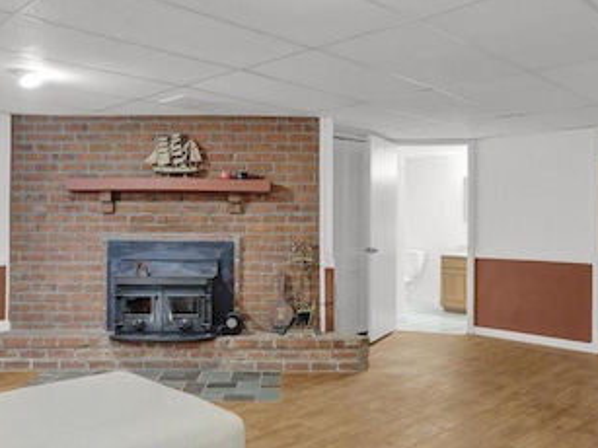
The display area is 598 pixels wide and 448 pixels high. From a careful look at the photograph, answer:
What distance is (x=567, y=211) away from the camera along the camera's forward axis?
542cm

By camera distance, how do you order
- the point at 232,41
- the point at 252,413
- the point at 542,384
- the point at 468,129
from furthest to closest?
1. the point at 468,129
2. the point at 542,384
3. the point at 252,413
4. the point at 232,41

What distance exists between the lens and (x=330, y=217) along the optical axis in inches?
191

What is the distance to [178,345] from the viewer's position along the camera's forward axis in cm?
458

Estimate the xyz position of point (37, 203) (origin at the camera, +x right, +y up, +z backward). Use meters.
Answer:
(-2.26, 0.18, -4.84)

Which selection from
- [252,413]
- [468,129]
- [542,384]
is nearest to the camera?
[252,413]

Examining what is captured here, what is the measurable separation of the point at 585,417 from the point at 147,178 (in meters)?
3.75

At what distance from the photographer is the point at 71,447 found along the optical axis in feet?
6.36

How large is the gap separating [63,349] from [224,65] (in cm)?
278

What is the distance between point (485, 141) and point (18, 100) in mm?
4564

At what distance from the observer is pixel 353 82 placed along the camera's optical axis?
357 cm

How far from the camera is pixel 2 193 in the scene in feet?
15.7

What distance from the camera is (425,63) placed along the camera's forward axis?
310cm

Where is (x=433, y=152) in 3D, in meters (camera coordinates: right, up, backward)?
(1.92, 1.01, -7.86)

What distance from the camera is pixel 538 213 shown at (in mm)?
5649

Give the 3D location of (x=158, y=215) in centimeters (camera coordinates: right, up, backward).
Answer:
(-121, 8, -483)

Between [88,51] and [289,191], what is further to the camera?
[289,191]

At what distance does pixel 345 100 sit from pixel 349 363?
2095 millimetres

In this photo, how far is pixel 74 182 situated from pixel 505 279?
436cm

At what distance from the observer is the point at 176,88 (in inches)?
150

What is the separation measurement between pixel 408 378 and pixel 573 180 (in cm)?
266

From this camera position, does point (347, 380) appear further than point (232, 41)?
Yes
